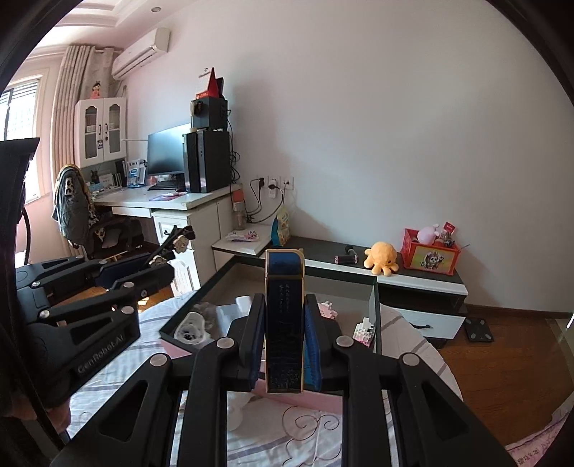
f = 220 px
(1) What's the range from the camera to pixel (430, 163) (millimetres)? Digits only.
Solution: 1008
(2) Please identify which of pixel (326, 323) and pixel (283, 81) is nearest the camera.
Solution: pixel (326, 323)
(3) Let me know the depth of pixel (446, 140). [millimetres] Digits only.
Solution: 912
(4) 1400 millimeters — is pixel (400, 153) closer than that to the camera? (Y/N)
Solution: Y
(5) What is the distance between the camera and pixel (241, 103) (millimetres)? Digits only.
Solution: 1243
